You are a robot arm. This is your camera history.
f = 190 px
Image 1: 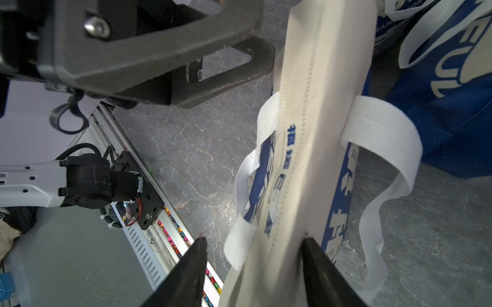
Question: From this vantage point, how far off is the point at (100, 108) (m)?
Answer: 0.590

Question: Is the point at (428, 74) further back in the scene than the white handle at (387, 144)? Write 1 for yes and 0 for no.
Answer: 1

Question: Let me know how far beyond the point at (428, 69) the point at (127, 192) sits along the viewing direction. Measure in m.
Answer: 0.259

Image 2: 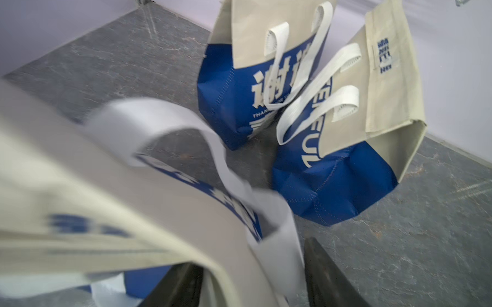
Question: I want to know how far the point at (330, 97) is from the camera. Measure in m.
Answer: 0.192

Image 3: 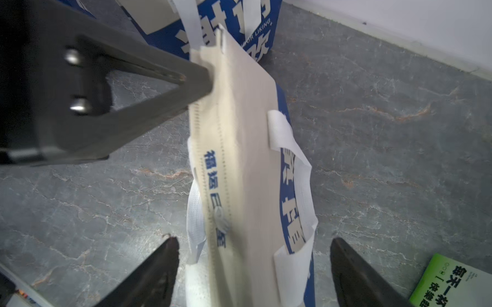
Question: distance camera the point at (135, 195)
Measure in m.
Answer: 0.360

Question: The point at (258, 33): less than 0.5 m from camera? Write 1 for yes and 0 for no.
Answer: 1

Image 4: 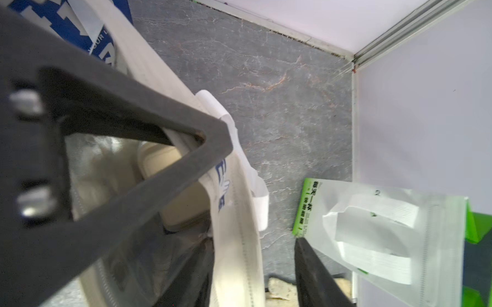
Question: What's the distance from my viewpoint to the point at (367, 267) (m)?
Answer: 0.237

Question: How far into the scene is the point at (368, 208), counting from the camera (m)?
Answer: 0.238

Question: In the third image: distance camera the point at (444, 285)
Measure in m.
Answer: 0.257

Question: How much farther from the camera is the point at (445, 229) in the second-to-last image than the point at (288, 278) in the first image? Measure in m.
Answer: 0.218

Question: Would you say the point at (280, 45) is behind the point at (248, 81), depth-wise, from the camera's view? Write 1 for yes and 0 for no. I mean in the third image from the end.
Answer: 0

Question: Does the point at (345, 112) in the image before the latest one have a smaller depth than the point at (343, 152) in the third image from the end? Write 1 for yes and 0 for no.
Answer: 0

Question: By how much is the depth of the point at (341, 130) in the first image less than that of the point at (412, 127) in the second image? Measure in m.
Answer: 0.036

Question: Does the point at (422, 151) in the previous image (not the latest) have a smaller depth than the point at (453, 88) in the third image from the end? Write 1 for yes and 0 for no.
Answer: 1

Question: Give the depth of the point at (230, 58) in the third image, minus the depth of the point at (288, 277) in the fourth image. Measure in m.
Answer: -0.301

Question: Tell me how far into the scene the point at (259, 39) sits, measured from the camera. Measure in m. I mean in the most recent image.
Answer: 0.454

